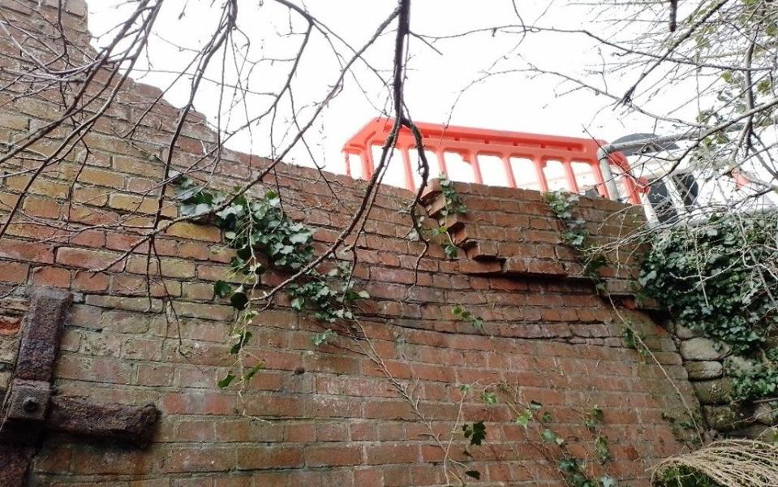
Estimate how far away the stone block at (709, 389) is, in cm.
319.9
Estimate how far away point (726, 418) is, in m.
3.115
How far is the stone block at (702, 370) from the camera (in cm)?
326.4
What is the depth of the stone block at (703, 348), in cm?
329.7
